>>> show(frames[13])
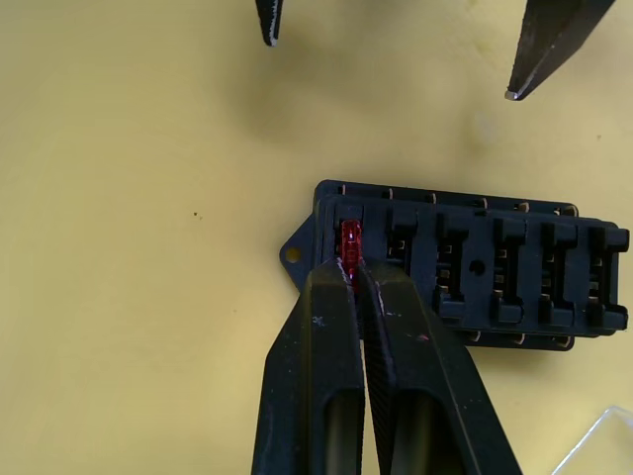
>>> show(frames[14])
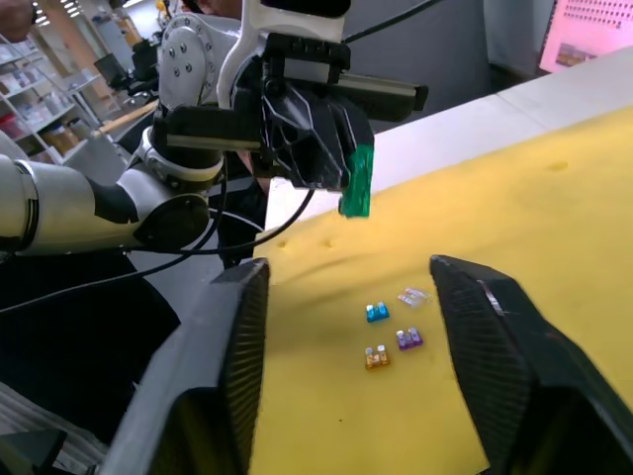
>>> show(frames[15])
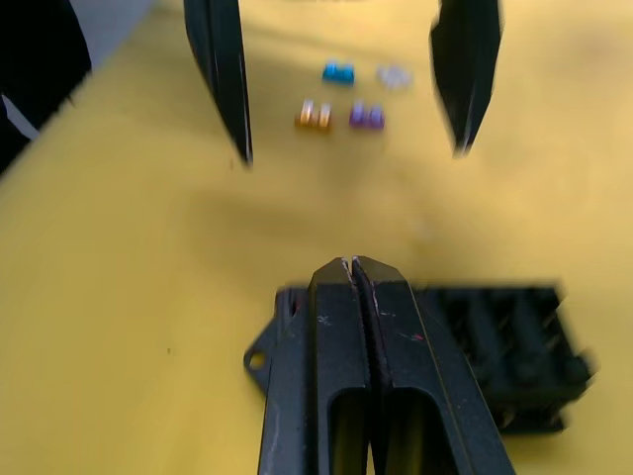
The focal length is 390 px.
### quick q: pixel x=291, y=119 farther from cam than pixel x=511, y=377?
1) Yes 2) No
1)

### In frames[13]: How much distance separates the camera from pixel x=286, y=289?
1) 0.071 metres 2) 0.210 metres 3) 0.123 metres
3)

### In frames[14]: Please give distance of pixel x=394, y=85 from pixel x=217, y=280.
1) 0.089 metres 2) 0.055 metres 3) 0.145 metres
3)

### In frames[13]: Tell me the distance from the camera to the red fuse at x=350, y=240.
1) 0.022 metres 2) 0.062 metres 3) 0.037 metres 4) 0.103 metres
4)

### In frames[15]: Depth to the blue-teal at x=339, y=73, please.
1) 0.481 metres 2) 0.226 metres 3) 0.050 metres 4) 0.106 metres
2)

